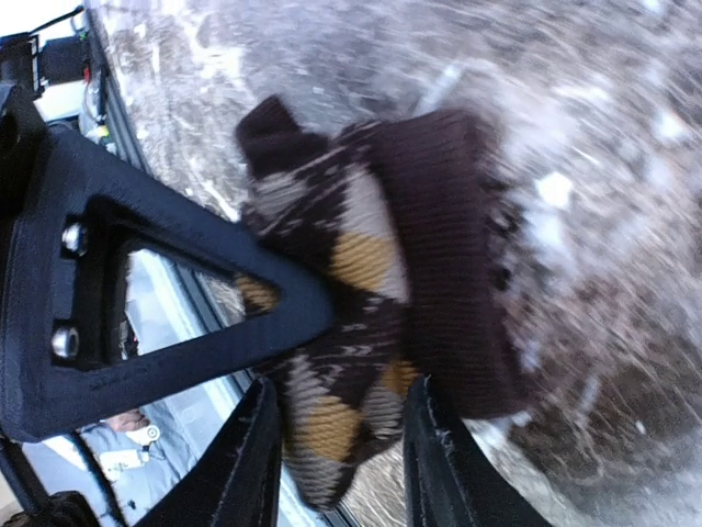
Euclidean distance the spot at pixel <131, 473> to the spot at pixel <402, 153> (centimeters): 101.4
the spot at pixel <46, 272> compared to the spot at pixel <256, 60>, nearer: spot at pixel <46, 272>
the spot at pixel <402, 113> distance to camera (centimeters): 8.1
the spot at pixel <429, 181> depth (from camera) (centimeters): 7.6
sensor-to-spot at pixel <131, 473> distance (centimeters): 74.2
the spot at pixel <402, 153> camera distance (centimeters): 7.8
dist the spot at pixel <256, 60> to the spot at pixel <584, 311> (centimeters): 12.3
